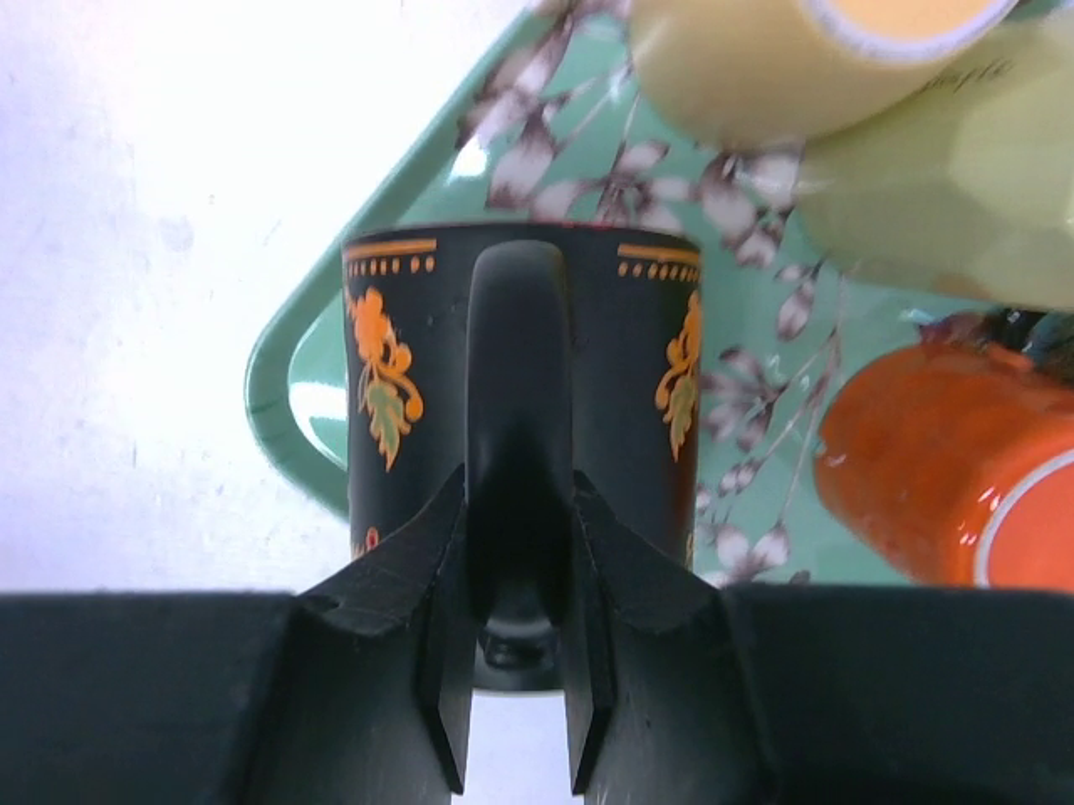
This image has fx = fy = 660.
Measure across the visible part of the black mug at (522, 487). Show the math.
True span ~ 9.1 cm
Edge pixels: (522, 223), (522, 664)
Span in the image = 664 - 223 = 441 px
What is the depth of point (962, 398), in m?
0.222
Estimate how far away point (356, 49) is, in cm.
22.6
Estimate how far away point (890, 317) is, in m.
0.263
